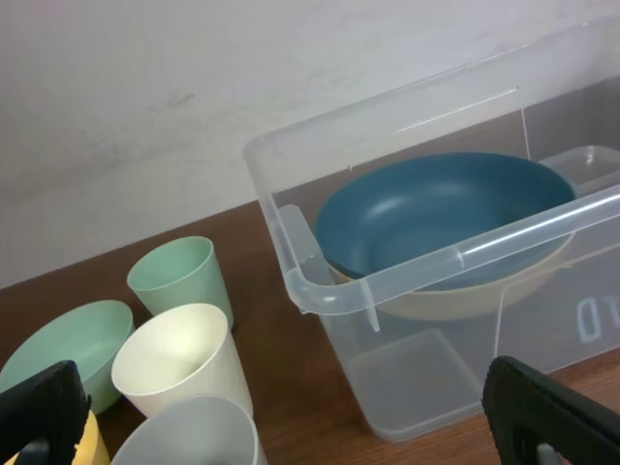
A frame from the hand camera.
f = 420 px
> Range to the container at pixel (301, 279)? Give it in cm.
That's 19.3 cm.
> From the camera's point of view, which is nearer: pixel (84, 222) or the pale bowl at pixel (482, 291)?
The closer one is the pale bowl at pixel (482, 291).
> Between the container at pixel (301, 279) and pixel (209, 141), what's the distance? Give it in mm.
That's roughly 438 mm.
